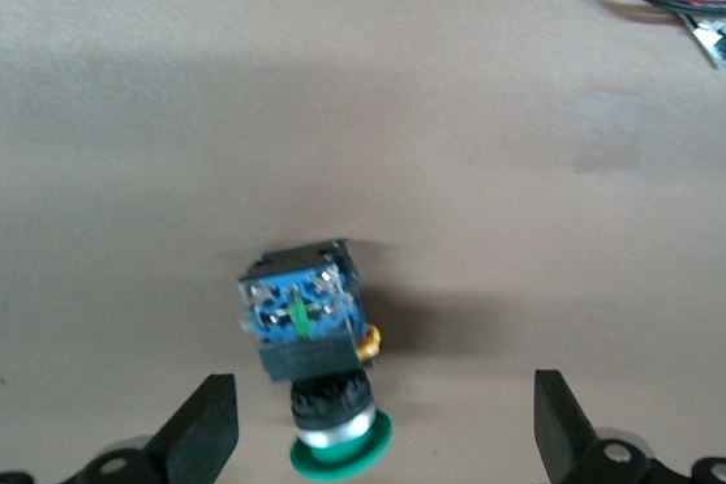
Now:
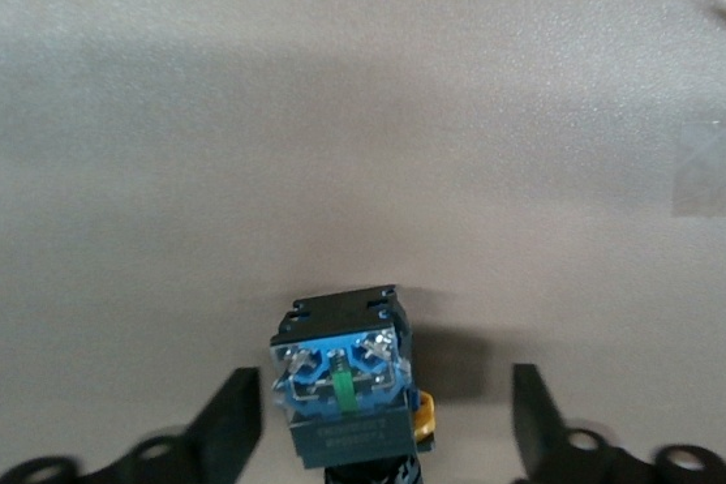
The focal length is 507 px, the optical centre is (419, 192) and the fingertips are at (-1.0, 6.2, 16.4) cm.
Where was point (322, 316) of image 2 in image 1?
[282, 261]
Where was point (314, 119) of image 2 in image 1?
[272, 103]
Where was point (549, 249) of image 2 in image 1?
[473, 206]
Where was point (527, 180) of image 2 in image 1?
[451, 148]
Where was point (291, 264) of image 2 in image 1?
[258, 223]
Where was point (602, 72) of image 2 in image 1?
[507, 56]
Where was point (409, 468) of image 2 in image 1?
[358, 385]
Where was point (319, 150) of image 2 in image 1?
[278, 129]
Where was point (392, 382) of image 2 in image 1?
[338, 311]
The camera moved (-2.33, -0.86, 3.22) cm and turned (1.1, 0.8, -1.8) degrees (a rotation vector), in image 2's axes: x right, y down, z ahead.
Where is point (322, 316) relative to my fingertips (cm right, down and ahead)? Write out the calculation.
In image 1: (282, 261)
Lens distortion: small
Without the rotation = (282, 261) rotated by (-1.1, -0.8, 1.8) degrees = (272, 267)
Shift in x = 272 - 322 = -50 px
Pixels from centre = 272 - 419 = -147 px
Depth = (focal length · move right - pixels from centre · move ahead) / shift = (507 · (-2.33) - (-147) · 3.22) / (-50) = (-1181.31 - (-473.34)) / (-50) = -707.97 / (-50) = 14.2 cm
Right of the camera = (x - centre x) · depth / focal length = (322 - 419) · 14.2 / 507 = -2.7 cm
Down from the camera = (y - centre y) · depth / focal length = (316 - 192) · 14.2 / 507 = 3.5 cm
Offset = (right, down, depth) - fingertips = (-2.7, 3.5, 14.2) - (-1.0, 6.2, 16.4) = (-1.7, -2.7, -2.2) cm
Would closing now pinch that exact spot? no
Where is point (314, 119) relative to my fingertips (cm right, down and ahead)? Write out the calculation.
In image 1: (272, 103)
Lens distortion: small
Without the rotation = (272, 103) rotated by (-1.1, -0.8, 1.8) degrees = (268, 108)
Shift in x = 268 - 314 = -46 px
Pixels from centre = 268 - 419 = -151 px
Depth = (focal length · move right - pixels from centre · move ahead) / shift = (507 · (-2.33) - (-151) · 3.22) / (-46) = (-1181.31 - (-486.22)) / (-46) = -695.09 / (-46) = 15.1 cm
Right of the camera = (x - centre x) · depth / focal length = (314 - 419) · 15.1 / 507 = -3.1 cm
Down from the camera = (y - centre y) · depth / focal length = (119 - 192) · 15.1 / 507 = -2.2 cm
Offset = (right, down, depth) - fingertips = (-3.1, -2.2, 15.1) - (-1.0, 6.2, 16.4) = (-2.1, -8.4, -1.3) cm
Would closing now pinch that exact spot? no
